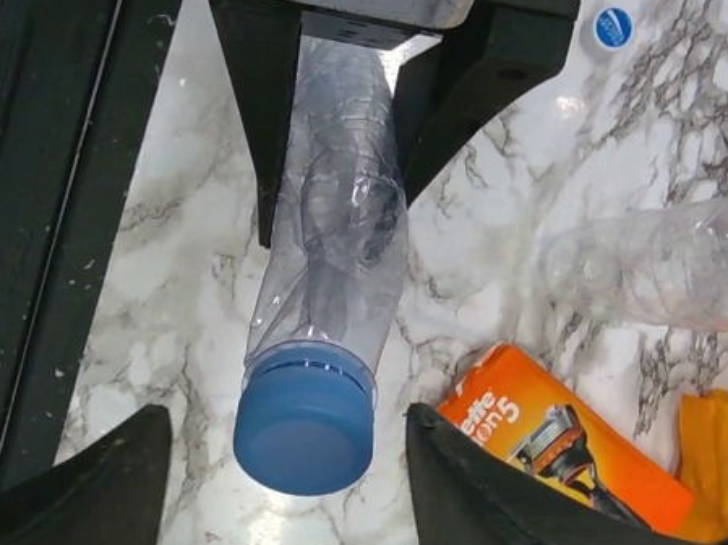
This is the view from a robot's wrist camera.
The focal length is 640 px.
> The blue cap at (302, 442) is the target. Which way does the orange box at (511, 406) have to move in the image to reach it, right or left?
Left
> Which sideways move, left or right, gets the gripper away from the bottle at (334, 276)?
Left
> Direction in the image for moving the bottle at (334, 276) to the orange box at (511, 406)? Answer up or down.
Down
